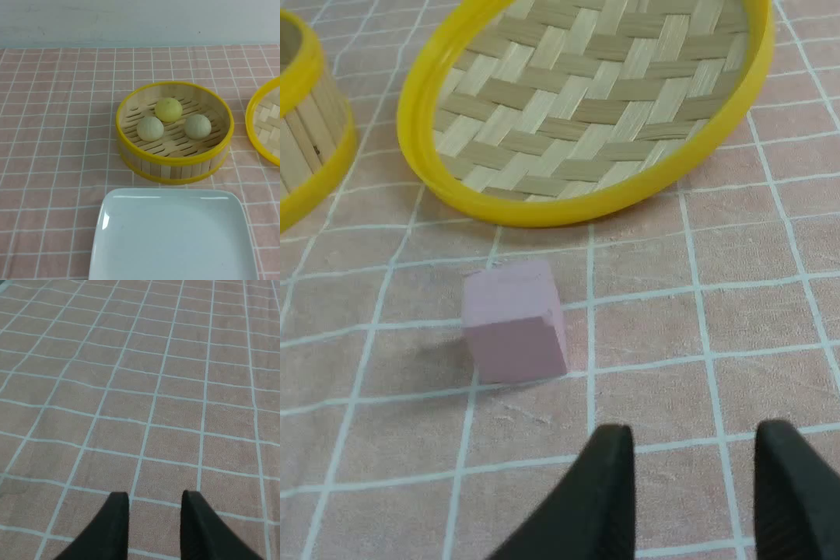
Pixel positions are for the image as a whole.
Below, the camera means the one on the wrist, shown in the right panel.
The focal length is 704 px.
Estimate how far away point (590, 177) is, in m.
0.37
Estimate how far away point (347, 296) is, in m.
0.34
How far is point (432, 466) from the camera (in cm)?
26.4
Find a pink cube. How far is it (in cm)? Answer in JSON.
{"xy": [513, 323], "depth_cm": 26.5}
